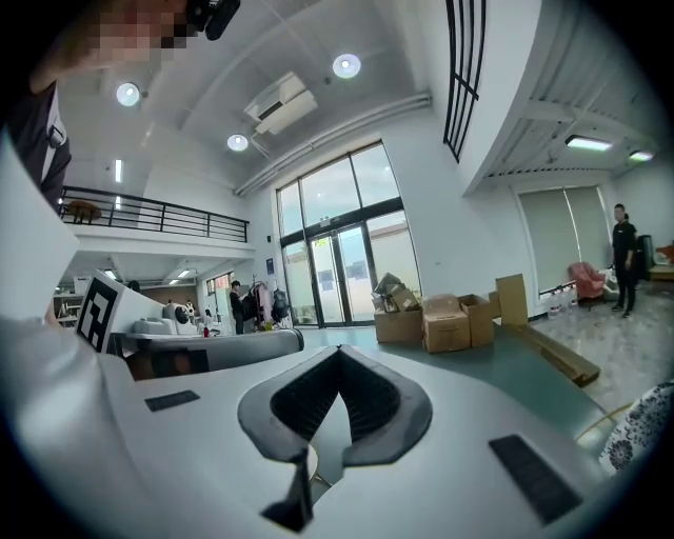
Give me the range from the camera to the surface at (461,142). I need it in feet. Reply in plain English.
Answer:
6.4 feet or so.
what is distance of the surface at (335,208) to the camera
I need it in feet. Reply in plain English.
Answer:
Estimated at 13.0 feet.
So how far away from us is the surface at (348,318) in this picture in feet? Reply in plain English.
Answer:
That's 12.4 feet.
